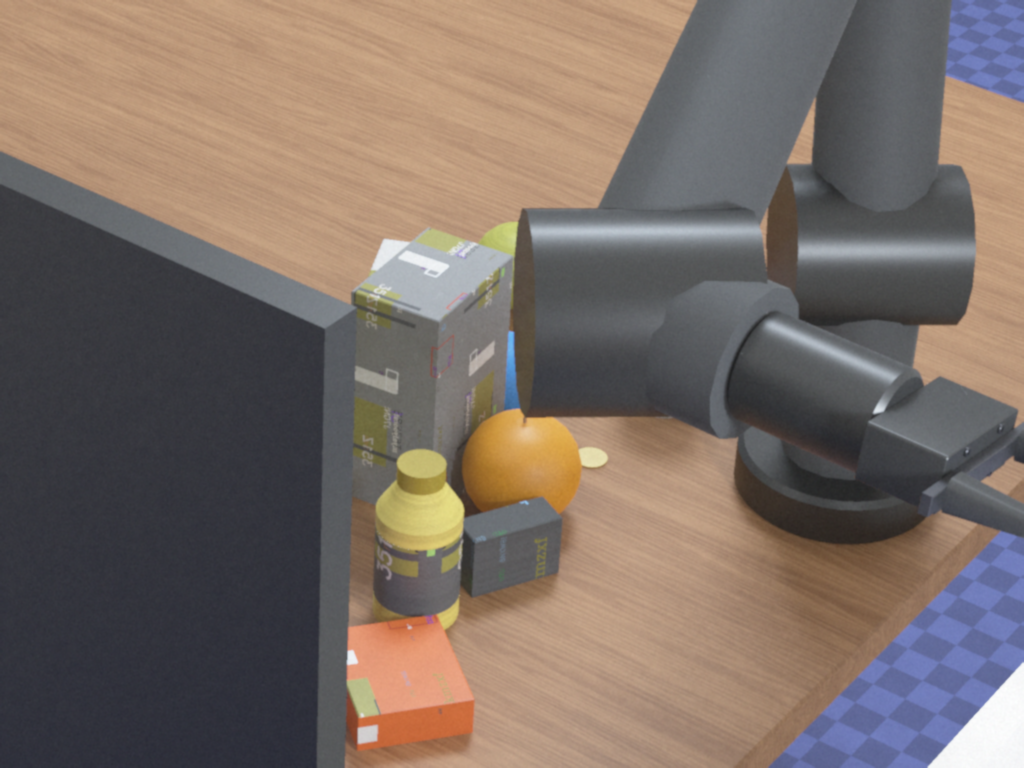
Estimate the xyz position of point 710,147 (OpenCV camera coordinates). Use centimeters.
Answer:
(10.0, -11.9, 142.4)

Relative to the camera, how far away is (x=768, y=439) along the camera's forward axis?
74.84 inches

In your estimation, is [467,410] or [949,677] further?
[949,677]

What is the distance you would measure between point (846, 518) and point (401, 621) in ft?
1.031

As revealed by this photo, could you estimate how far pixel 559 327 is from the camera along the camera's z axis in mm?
1352

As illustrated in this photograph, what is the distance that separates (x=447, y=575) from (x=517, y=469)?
0.344 feet

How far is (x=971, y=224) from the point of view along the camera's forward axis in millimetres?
1768

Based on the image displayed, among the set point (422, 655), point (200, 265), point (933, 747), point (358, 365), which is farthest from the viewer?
point (933, 747)

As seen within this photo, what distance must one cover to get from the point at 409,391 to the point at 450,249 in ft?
0.331

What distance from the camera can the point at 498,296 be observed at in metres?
1.839

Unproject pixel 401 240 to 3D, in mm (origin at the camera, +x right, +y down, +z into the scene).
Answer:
(-84, -109, 2158)

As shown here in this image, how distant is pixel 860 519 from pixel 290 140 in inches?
25.75

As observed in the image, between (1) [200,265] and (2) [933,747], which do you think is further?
(2) [933,747]

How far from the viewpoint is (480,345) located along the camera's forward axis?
6.031 ft

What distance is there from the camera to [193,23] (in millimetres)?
2439

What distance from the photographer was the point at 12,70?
2.351 m

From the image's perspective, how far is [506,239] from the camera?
2.053 m
